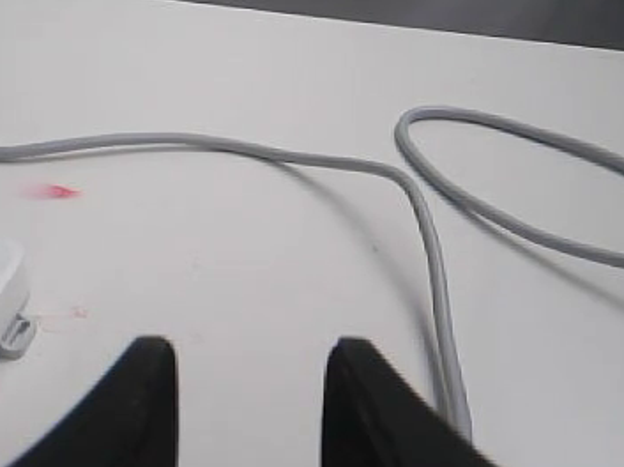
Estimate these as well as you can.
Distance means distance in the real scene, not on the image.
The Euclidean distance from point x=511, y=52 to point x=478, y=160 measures 16.6cm.
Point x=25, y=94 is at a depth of 54.7cm.
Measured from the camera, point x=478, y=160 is 52.9cm away.
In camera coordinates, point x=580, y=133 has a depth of 56.4cm.
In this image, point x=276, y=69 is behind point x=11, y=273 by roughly 23.8cm.
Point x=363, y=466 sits 9.4cm from the camera.
